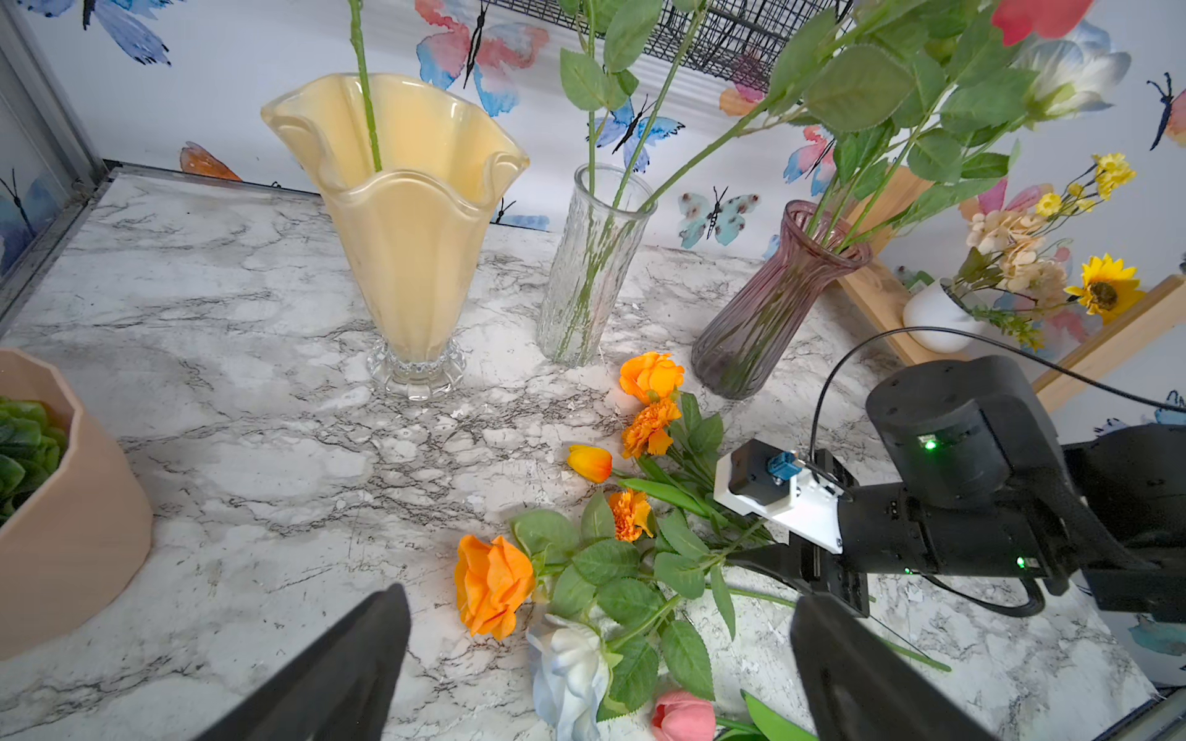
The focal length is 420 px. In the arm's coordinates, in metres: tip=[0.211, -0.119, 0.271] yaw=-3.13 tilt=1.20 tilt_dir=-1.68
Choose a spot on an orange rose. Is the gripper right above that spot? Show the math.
Orange rose: pixel (492, 593)
Going straight down, the gripper lands at: (481, 712)
Offset right in the picture ≈ -0.007 m, after correcting for the viewing angle (in raw pixels, the point is right of the landing spot)
Offset up in the picture ≈ 0.059 m
Picture right, in the arm's axes = (cos(yaw), sin(yaw)) = (cos(-3.13), sin(-3.13)) = (-1.000, -0.012)
Picture up, in the arm's axes = (-sin(yaw), cos(yaw)) = (0.012, -1.000)
Move = offset right × picture right + offset up × picture up = -0.007 × (-1.000, -0.012) + 0.059 × (0.012, -1.000) = (0.008, -0.059) m
Target = tip + move = (0.211, -0.119) + (0.008, -0.059) = (0.219, -0.178) m
Distance to move = √(0.008² + (-0.059)²) = 0.060 m
Lined up (within 0.02 m)? 0.060 ≥ 0.02, so no
